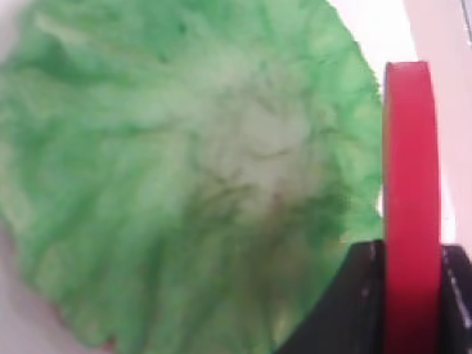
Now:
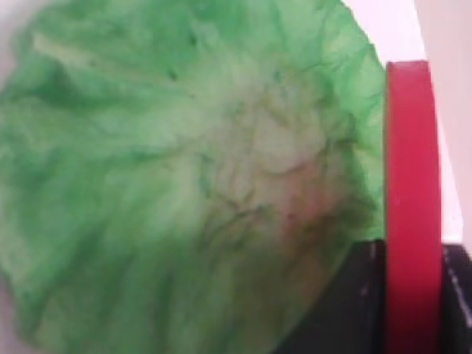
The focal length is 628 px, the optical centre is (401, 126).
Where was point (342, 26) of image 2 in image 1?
[327, 23]
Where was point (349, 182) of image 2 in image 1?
[334, 168]
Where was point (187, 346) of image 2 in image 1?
[173, 307]
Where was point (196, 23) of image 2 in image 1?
[185, 13]
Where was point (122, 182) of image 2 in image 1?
[115, 151]
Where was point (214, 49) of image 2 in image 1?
[202, 37]
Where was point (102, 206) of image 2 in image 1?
[96, 171]
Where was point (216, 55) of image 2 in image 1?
[206, 44]
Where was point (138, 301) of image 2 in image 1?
[128, 261]
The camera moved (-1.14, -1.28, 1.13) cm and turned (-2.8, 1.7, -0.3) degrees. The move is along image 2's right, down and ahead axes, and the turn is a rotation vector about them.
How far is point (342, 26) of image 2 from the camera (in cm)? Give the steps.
Match in image 1: (327, 23)
Lens distortion: small
With the camera's turn undone = (327, 23) rotated by (2.8, -1.7, 0.3) degrees = (308, -10)
Disparity in y = -10 − 26 = -36 px
Pixels from centre = -10 − 126 = -136 px
Depth = (focal length × move down − pixels from centre × move ahead) ÷ disparity = (628 × (-1.28) − (-136) × 1.13) ÷ (-36) = (-803.84 − (-153.68)) ÷ (-36) = -650.16 ÷ (-36) = 18.1 cm
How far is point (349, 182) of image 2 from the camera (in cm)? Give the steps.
Match in image 1: (334, 168)
Lens distortion: small
With the camera's turn undone = (334, 168) rotated by (2.8, -1.7, 0.3) degrees = (315, 137)
Disparity in y = 137 − 182 = -45 px
Pixels from centre = 137 − 126 = 11 px
Depth = (focal length × move down − pixels from centre × move ahead) ÷ disparity = (628 × (-1.28) − 11 × 1.13) ÷ (-45) = (-803.84 − 12.43) ÷ (-45) = -816.27 ÷ (-45) = 18.1 cm
